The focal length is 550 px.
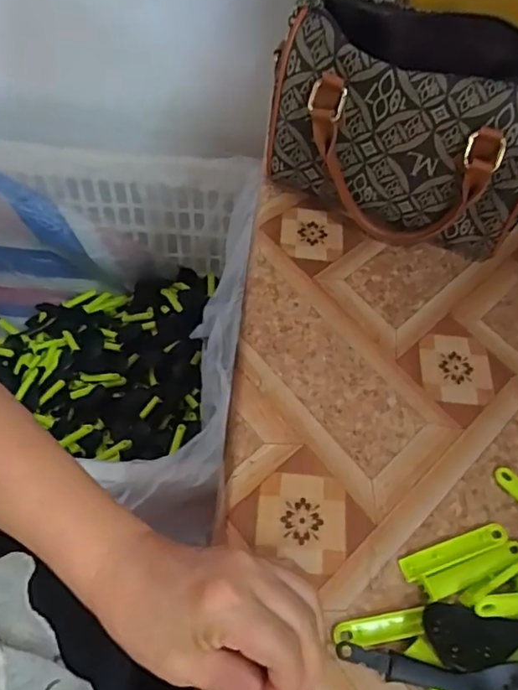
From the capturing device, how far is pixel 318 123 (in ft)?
1.47

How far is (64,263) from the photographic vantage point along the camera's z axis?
1.27m

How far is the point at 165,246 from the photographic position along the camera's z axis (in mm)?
1209

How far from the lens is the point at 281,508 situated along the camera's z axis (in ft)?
1.19

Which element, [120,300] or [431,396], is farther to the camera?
[120,300]

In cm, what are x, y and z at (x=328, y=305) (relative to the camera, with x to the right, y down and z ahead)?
(6.0, -3.4, 46.6)

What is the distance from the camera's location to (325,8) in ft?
1.42

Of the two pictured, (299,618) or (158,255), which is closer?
(299,618)

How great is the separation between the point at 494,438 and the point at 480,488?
4.4cm

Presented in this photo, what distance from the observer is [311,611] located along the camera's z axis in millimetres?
289

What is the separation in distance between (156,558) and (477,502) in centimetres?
22.1

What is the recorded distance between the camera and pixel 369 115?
0.44 metres

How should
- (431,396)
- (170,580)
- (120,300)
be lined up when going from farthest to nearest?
(120,300), (431,396), (170,580)

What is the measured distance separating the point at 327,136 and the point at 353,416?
23.0cm

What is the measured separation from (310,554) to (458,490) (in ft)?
0.38

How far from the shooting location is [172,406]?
107.3 cm

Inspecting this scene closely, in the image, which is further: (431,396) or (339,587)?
(431,396)

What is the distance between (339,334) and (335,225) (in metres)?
0.13

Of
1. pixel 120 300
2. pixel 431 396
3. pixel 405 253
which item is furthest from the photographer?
pixel 120 300

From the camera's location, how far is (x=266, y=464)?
379mm

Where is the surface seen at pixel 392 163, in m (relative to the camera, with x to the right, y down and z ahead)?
(0.113, -0.153, 0.462)

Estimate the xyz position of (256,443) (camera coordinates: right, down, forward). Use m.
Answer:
(-0.002, 0.069, 0.388)

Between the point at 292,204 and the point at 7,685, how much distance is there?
437 mm
